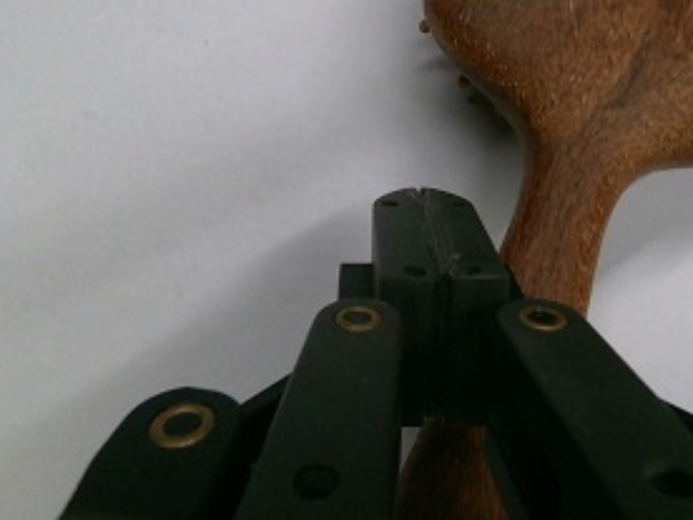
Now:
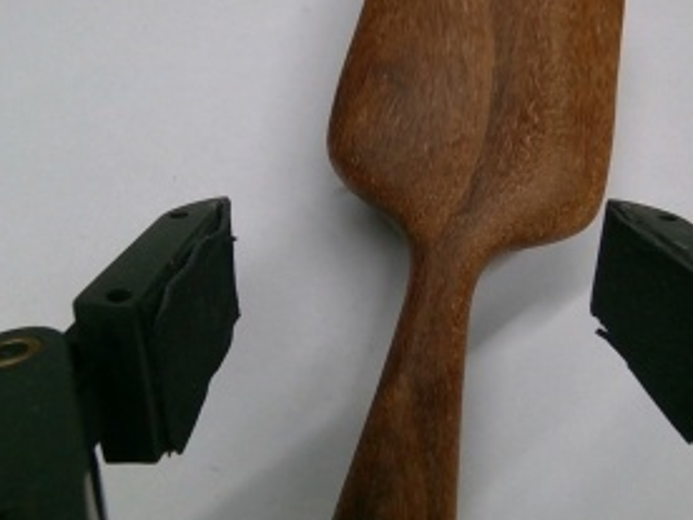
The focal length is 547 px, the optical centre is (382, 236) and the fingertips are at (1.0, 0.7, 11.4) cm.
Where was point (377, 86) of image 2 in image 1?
out of view
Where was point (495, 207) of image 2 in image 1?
[661, 103]
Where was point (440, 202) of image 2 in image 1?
[584, 87]
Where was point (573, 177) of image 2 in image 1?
out of view
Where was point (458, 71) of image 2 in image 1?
out of view
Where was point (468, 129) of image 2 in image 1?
out of view
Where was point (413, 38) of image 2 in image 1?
out of view
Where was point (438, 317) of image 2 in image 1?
[562, 248]
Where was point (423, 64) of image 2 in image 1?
out of view
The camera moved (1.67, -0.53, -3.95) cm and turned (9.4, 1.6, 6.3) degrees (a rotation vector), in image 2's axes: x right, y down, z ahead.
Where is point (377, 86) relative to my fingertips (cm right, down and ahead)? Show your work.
Match in image 1: out of view, so can't triangulate
Depth by eye ≈ 15.6 cm
Right of the camera = (x - centre x) * depth / focal length = (377 - 382) * 15.6 / 547 = -0.1 cm
Down from the camera = (y - centre y) * depth / focal length = (86 - 236) * 15.6 / 547 = -4.3 cm
Offset = (right, down, depth) - fingertips = (-0.1, -4.3, 15.6) - (1.0, 0.7, 11.4) = (-1.1, -5.0, 4.2) cm
Would closing now pinch that exact spot? no
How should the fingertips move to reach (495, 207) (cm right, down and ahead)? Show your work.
Match in image 1: (661, 103)
Lens distortion: small
Without the rotation = (661, 103) rotated by (-9.4, -1.6, -6.3) degrees = (623, 169)
Parallax in x = 623 - 495 = 128 px
Pixels from centre = 623 - 382 = 241 px
Depth = (focal length * move right - pixels from centre * move ahead) / parallax = (547 * 1.67 - 241 * (-3.95)) / 128 = (913.49 - (-951.95)) / 128 = 1865.44 / 128 = 14.6 cm
Right of the camera = (x - centre x) * depth / focal length = (495 - 382) * 14.6 / 547 = 3.0 cm
Down from the camera = (y - centre y) * depth / focal length = (207 - 236) * 14.6 / 547 = -0.8 cm
Offset = (right, down, depth) - fingertips = (3.0, -0.8, 14.6) - (1.0, 0.7, 11.4) = (2.0, -1.5, 3.2) cm
Would closing now pinch that exact spot? no
